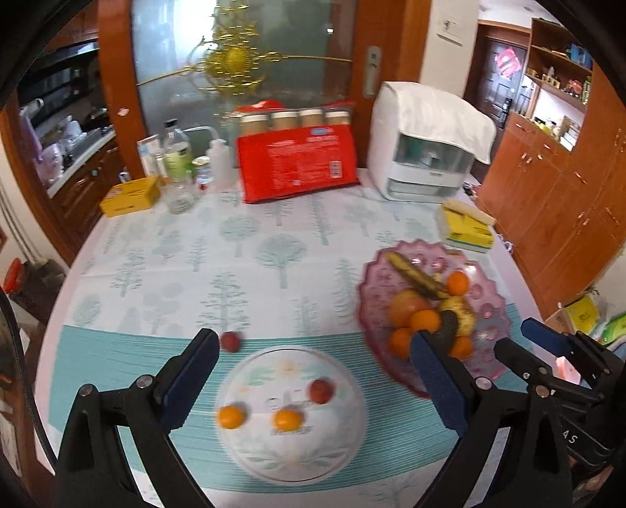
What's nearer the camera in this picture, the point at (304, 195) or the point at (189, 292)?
The point at (189, 292).
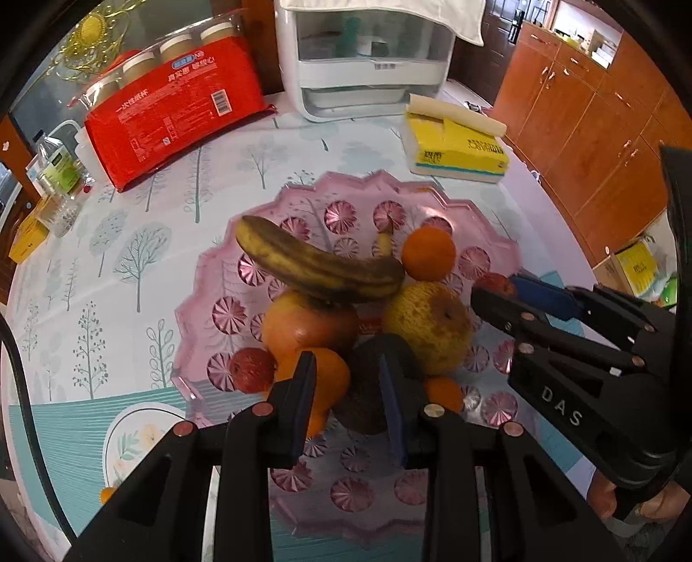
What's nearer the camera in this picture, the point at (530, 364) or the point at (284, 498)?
The point at (530, 364).
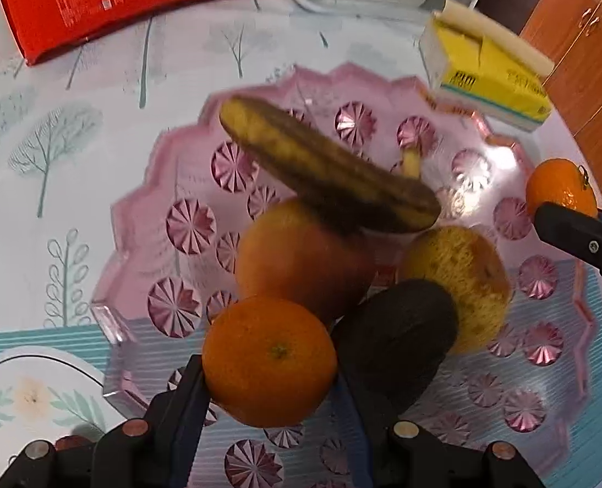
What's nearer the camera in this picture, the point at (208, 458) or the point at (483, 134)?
The point at (208, 458).
